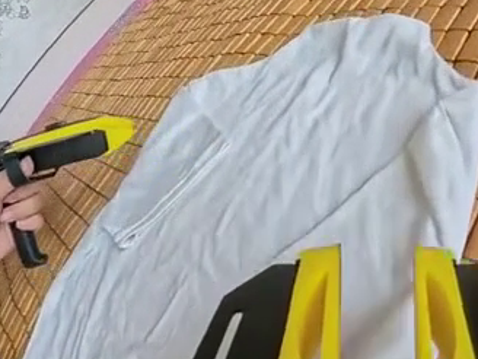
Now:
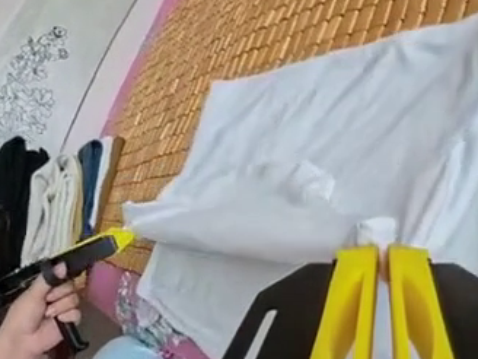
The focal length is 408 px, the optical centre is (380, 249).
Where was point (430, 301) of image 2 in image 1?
moved
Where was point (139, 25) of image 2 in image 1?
[116, 2]
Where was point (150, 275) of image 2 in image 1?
out of view
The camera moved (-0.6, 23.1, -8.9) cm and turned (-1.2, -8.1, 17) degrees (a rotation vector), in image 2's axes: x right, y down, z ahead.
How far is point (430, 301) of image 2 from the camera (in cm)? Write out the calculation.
In image 1: it moved, so can't triangulate
Depth by eye ≈ 9.6 cm
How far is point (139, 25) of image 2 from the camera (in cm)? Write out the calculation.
In image 1: (116, 2)
Lens distortion: too large to triangulate
Depth by eye ≈ 104.9 cm
